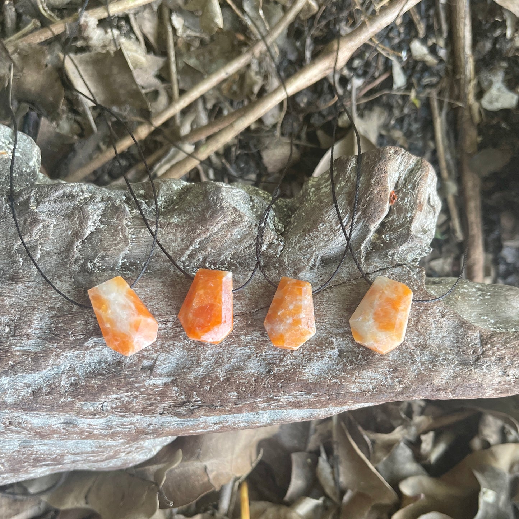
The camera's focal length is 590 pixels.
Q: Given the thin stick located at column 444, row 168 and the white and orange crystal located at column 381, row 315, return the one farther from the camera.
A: The thin stick
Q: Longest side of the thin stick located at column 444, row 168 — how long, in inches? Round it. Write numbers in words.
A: Three inches
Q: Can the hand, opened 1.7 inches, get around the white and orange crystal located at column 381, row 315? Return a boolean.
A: True
